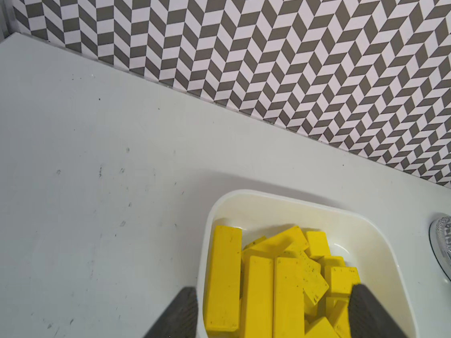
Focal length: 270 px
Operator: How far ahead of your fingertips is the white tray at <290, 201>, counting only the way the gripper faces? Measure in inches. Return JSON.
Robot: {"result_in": 8.1}
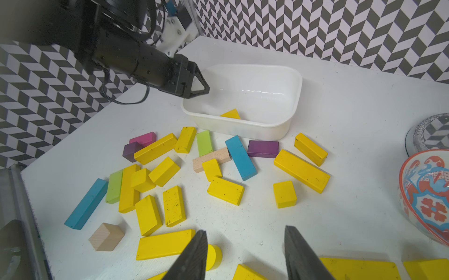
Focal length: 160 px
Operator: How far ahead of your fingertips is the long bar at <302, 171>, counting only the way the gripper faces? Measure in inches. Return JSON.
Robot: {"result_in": 6.3}
